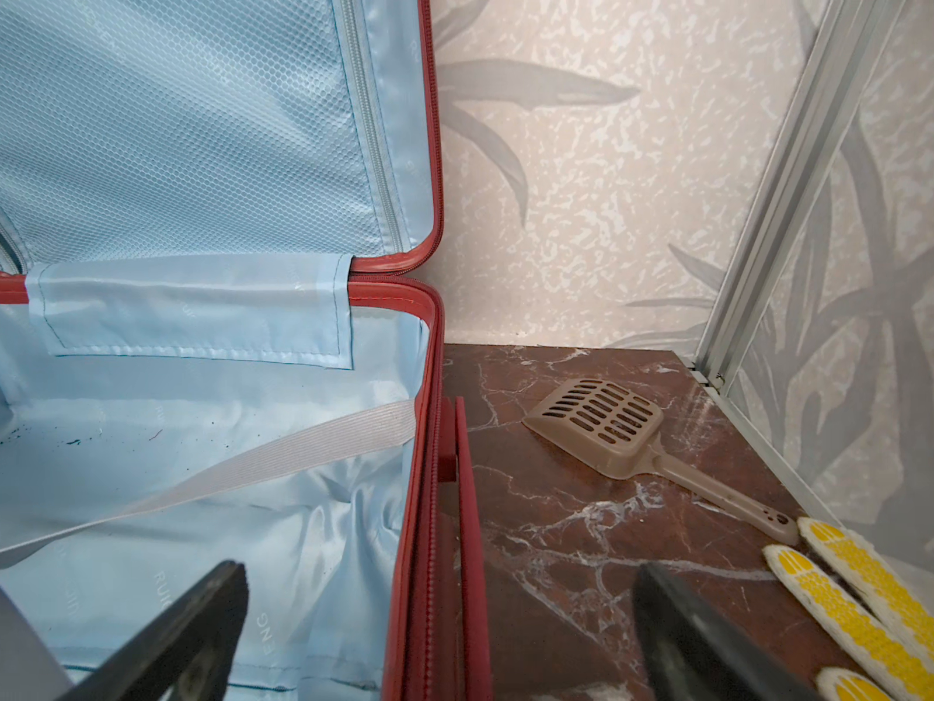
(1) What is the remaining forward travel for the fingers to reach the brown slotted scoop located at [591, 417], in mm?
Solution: 212 mm
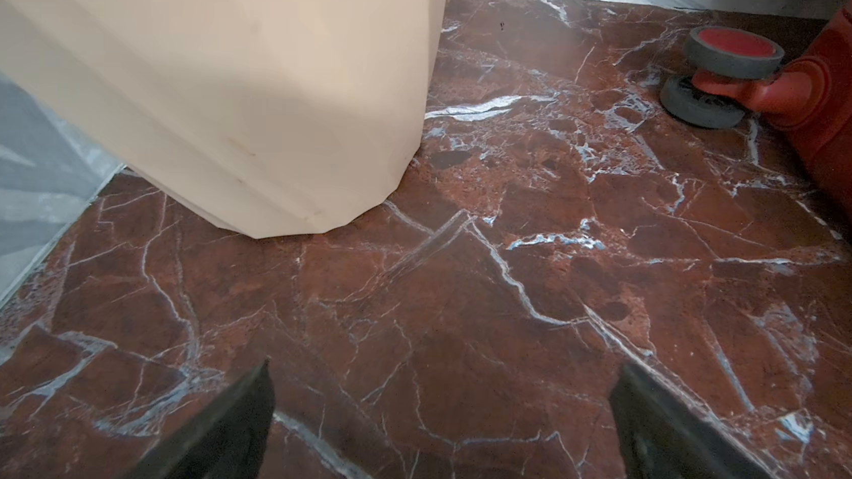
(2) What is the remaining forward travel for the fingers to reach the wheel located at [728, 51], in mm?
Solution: 169 mm
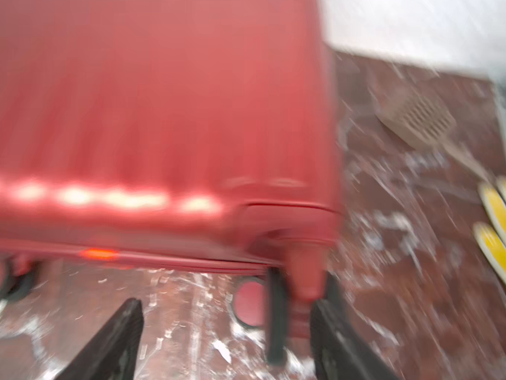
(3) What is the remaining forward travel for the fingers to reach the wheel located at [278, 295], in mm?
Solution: 45 mm
